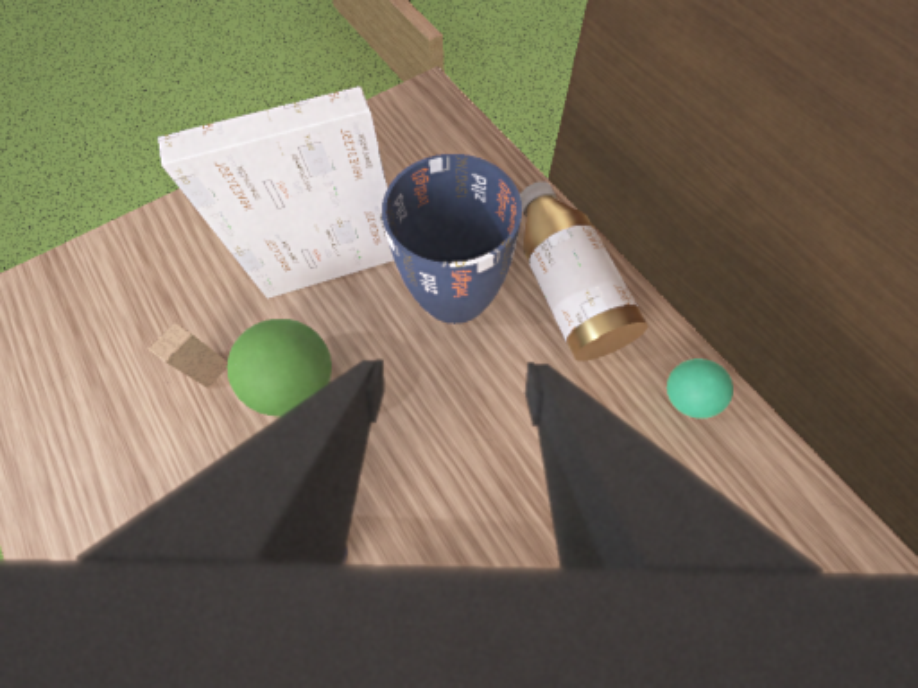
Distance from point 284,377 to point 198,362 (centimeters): 8.4
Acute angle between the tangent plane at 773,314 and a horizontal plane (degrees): 90
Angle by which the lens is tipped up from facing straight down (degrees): 23
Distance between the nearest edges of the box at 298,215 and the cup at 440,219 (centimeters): 1.3
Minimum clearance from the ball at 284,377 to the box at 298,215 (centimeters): 4.7
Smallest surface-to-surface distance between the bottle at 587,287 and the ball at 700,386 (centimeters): 3.3
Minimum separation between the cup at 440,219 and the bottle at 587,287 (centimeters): 2.3
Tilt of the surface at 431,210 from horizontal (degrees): 84
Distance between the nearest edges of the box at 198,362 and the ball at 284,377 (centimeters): 2.3
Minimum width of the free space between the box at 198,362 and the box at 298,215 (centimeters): 6.0
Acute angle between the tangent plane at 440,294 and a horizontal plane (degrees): 86
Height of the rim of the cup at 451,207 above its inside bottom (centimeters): 10.3
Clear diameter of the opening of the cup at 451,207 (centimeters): 8.3
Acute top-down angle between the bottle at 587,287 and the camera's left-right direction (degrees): 71
